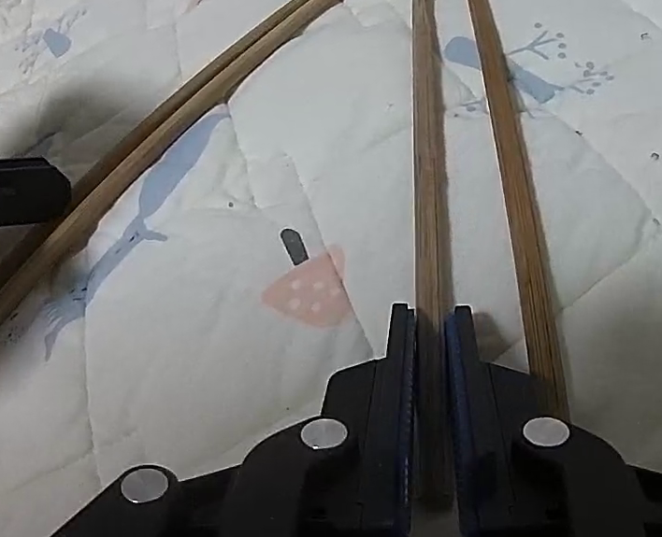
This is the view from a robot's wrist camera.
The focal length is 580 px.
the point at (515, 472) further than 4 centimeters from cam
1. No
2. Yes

2

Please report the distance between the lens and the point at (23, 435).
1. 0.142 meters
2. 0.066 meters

1

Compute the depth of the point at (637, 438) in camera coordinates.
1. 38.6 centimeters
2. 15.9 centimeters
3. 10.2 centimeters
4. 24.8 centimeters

3

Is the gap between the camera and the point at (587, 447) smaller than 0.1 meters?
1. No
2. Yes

2

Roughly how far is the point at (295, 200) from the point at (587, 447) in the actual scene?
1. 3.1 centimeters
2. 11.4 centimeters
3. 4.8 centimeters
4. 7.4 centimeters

2

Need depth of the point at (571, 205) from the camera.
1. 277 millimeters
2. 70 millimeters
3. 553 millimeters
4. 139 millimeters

4

